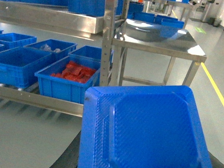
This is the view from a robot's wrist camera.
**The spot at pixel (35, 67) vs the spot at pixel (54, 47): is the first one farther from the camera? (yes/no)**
No.

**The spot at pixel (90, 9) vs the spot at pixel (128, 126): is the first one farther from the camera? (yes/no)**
Yes.

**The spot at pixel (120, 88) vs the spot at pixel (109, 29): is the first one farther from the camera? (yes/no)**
No.

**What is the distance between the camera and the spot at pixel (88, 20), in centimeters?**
74.0 centimetres.

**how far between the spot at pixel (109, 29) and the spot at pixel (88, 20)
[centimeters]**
15.6 centimetres.

